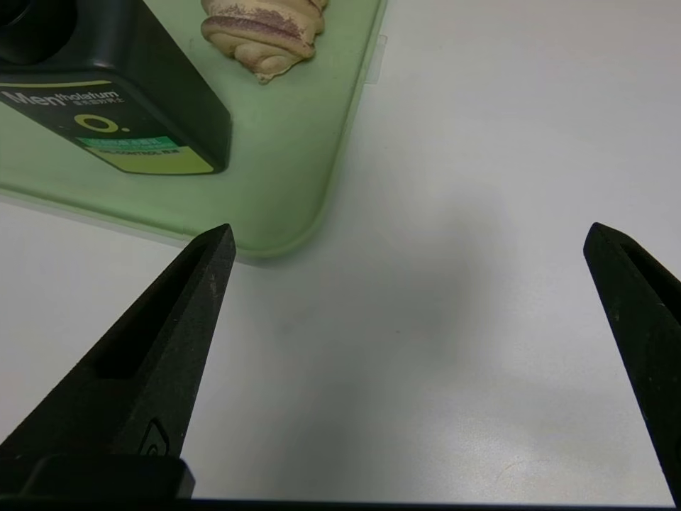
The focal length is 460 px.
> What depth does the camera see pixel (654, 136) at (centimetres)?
22.5
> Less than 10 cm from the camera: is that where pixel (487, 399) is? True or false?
False
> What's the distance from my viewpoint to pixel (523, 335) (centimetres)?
21.7
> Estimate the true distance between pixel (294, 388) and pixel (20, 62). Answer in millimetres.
169
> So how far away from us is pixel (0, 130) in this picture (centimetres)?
27.9
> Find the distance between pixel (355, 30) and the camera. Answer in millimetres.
257
